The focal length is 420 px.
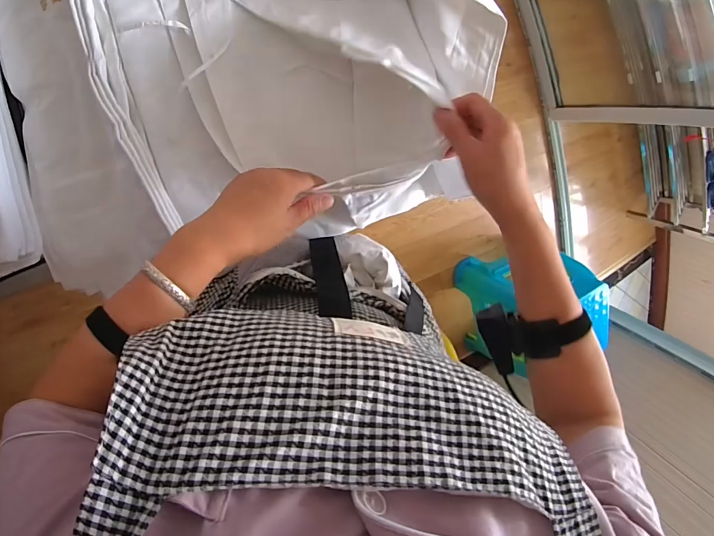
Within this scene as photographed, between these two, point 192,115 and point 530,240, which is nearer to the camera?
point 530,240

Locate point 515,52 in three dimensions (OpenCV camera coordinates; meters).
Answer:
(0.645, -0.813, 1.397)

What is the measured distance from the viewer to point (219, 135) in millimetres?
428

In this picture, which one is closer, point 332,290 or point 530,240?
point 530,240

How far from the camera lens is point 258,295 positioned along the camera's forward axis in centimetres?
45.6

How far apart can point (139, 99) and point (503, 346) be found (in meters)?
0.477

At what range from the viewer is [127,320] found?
0.975 ft

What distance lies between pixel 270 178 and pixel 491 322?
0.841ft

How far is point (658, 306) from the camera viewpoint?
2.070 meters

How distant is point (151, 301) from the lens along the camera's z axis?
0.309 m

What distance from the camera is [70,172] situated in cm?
44.7

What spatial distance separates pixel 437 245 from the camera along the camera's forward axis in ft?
4.987

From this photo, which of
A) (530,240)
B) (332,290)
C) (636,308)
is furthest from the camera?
(636,308)

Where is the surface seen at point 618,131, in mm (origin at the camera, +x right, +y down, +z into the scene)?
(1375, -637, 1763)

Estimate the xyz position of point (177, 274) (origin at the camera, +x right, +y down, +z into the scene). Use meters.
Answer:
(-0.147, 0.008, 0.324)

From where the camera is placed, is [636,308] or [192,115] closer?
[192,115]

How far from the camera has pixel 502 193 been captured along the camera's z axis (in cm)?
34.1

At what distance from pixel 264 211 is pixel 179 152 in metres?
0.161

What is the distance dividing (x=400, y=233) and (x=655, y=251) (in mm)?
1672

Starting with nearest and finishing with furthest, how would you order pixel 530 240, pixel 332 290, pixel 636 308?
pixel 530 240 → pixel 332 290 → pixel 636 308

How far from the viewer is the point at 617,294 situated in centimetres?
193.7

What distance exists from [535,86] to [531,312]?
56.18 inches

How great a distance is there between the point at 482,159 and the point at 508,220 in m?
0.058
